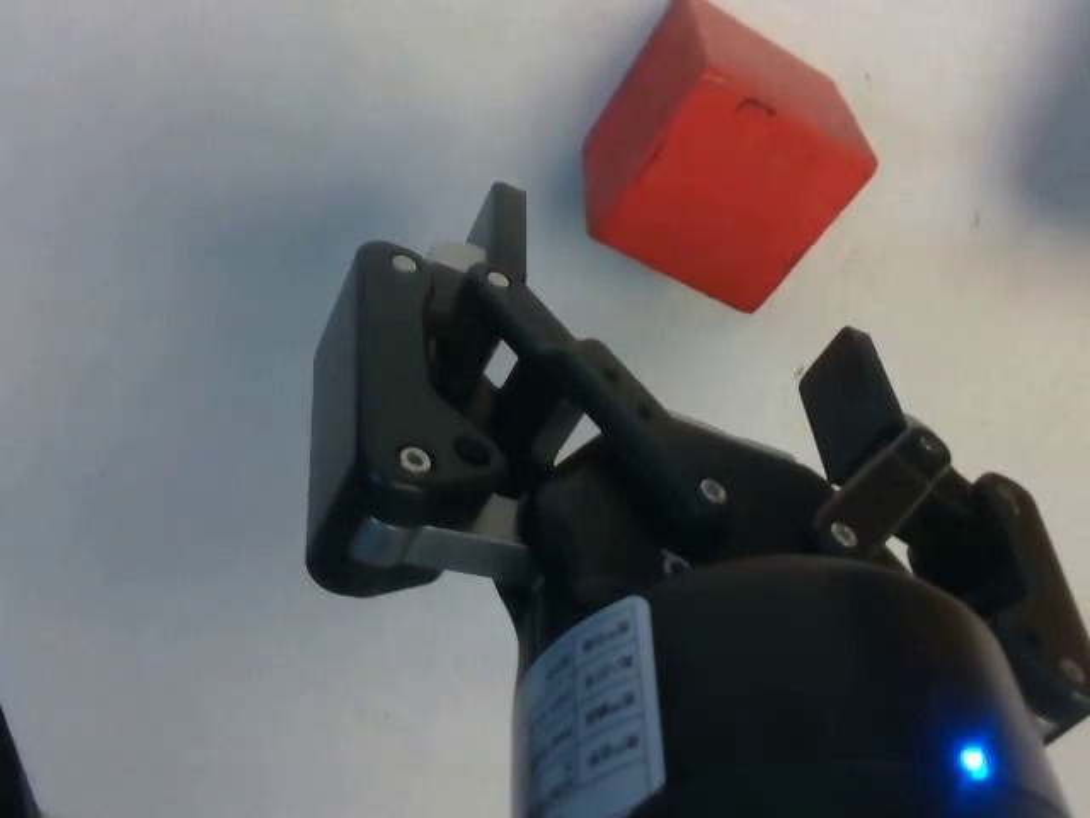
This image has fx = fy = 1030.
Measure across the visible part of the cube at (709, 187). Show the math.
Physical span ≈ 6.6 cm
Opposite edges: (658, 270), (793, 55)
Span in pixels = √((793 - 658)² + (270 - 55)²) = 254 px
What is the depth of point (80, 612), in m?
0.41
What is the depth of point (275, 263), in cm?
31.2
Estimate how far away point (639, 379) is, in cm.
34.3
